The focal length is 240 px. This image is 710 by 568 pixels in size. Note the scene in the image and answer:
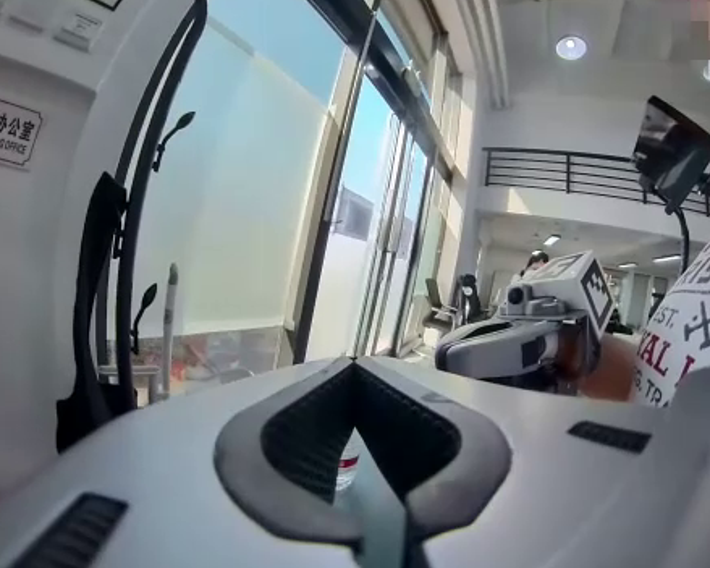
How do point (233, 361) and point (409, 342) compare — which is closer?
point (233, 361)

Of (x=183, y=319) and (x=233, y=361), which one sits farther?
(x=233, y=361)

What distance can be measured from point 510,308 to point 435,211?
2.986 metres

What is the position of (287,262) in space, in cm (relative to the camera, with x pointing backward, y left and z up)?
(-126.5, 36.0, 10.7)

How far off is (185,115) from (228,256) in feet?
2.515

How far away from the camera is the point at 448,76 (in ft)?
8.799

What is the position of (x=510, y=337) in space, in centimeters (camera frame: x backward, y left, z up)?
(-17.3, -11.9, -4.5)

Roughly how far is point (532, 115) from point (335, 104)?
4.274 meters

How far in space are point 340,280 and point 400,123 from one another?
1.417m

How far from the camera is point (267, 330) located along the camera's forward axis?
1.266 meters

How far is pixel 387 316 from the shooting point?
2376 millimetres

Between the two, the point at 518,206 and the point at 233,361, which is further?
the point at 518,206

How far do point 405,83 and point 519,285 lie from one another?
2062 millimetres

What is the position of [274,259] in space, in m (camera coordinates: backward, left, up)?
(-1.185, 0.406, 0.115)

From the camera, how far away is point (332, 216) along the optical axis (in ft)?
4.247

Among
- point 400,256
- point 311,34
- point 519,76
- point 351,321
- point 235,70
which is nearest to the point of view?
point 235,70

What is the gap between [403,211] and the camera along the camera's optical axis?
2071 millimetres

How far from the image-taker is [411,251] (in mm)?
2533

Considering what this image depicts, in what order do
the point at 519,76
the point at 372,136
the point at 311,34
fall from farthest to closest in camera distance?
the point at 519,76
the point at 372,136
the point at 311,34

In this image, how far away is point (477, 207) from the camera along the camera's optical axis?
150.88 inches

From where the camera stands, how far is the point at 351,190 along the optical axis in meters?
1.488

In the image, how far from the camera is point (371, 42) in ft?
3.659

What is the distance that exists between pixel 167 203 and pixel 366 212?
4.122 ft
